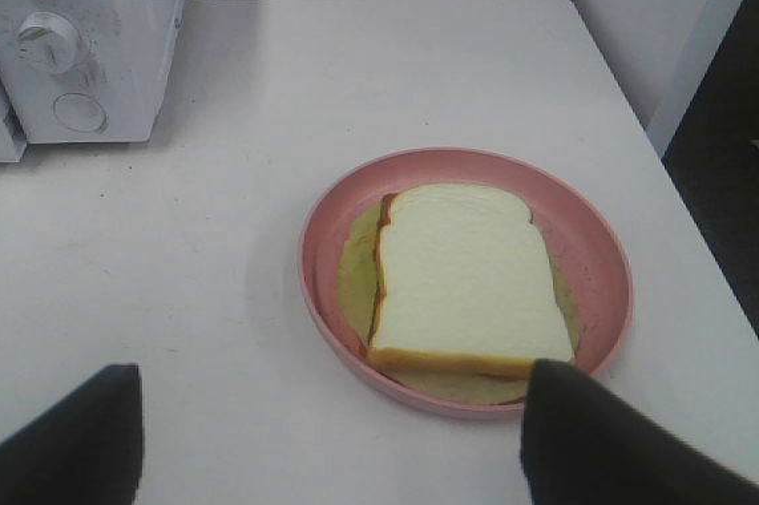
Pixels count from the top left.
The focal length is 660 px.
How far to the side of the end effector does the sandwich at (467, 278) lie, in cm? Right 8.3 centimetres.
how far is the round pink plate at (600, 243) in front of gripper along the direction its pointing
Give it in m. 0.305 metres.
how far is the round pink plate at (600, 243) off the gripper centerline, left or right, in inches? Right 7.2 inches.
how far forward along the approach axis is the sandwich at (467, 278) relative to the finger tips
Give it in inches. 9.7 inches.
